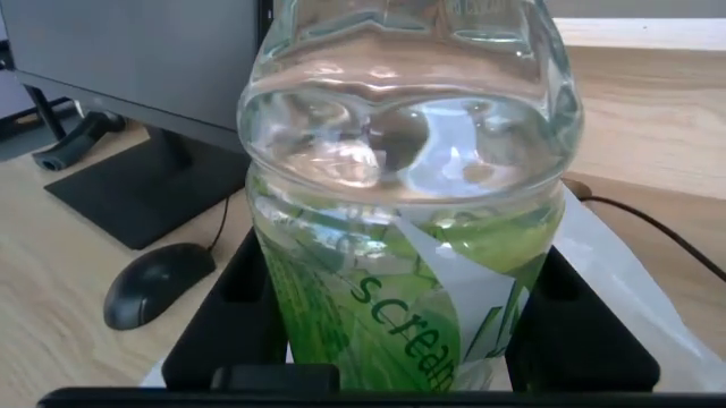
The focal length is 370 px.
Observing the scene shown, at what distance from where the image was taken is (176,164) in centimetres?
40.8

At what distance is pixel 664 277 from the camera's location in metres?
0.256

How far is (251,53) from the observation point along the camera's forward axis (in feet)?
0.752

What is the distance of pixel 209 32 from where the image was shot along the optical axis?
9.55 inches

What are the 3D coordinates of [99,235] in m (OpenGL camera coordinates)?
(-0.242, -0.027, -0.336)

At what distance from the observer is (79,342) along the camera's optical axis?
0.801 ft

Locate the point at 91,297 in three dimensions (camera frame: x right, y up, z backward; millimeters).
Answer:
(-205, -69, -277)

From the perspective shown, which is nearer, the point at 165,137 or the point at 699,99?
the point at 699,99

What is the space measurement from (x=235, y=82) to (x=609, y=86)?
301 millimetres

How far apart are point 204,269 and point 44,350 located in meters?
0.107

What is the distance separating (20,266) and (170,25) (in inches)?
9.51

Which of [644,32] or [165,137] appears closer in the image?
[644,32]

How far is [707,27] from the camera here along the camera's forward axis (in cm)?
23.4

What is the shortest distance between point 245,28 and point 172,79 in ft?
0.316

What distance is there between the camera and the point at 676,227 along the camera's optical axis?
0.961 ft

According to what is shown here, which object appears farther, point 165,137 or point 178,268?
point 165,137

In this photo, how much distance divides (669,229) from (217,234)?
0.373 m

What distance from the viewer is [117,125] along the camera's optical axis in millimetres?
525

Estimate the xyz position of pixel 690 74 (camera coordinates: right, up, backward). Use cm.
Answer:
(24.9, 10.1, -28.1)

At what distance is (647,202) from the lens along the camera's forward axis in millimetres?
320

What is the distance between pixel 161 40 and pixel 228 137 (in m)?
0.091
